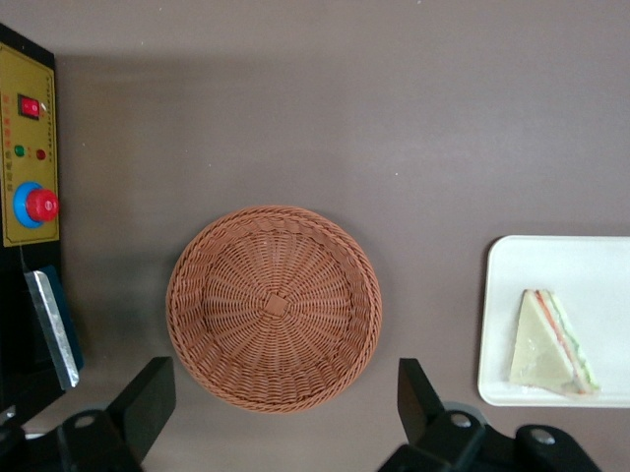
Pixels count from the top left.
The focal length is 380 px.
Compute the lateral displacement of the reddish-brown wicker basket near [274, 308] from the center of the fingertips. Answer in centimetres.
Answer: 4.9 cm left
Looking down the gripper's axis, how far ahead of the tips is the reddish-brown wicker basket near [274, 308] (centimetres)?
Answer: 38.0 cm
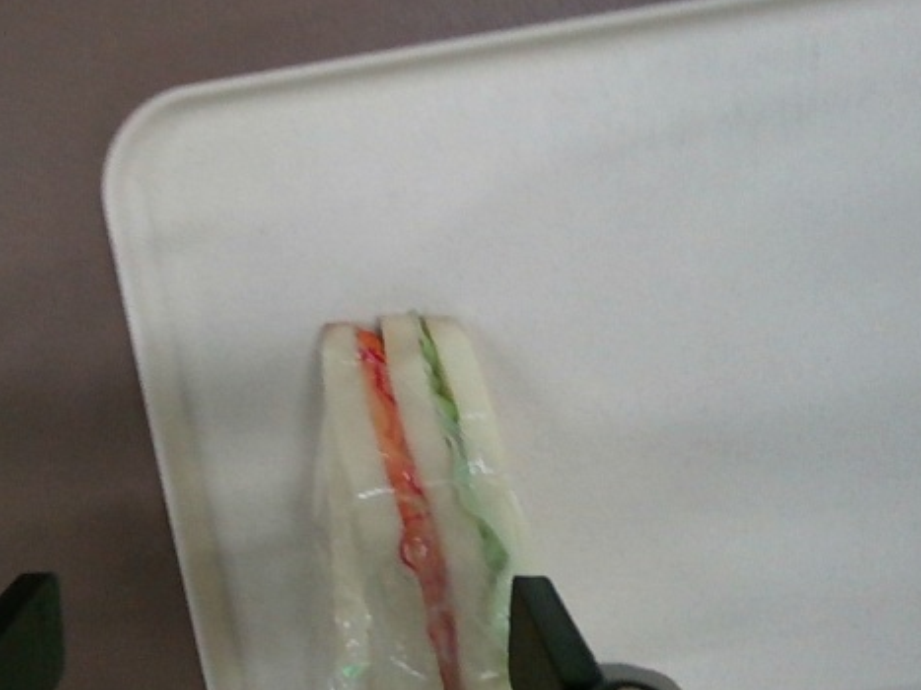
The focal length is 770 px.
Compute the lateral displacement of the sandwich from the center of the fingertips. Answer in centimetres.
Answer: 3.1 cm right
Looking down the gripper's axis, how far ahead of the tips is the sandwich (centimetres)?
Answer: 5.5 cm
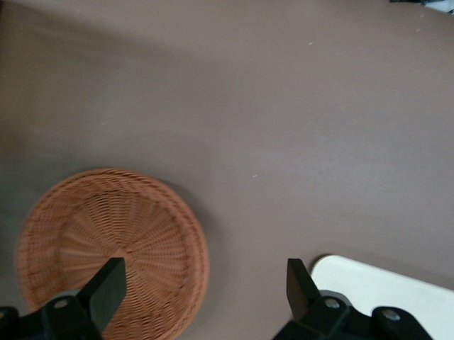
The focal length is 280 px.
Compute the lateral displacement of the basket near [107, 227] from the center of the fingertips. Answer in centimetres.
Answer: 18.5 cm left
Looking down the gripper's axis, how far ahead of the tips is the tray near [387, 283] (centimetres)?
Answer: 26.6 cm
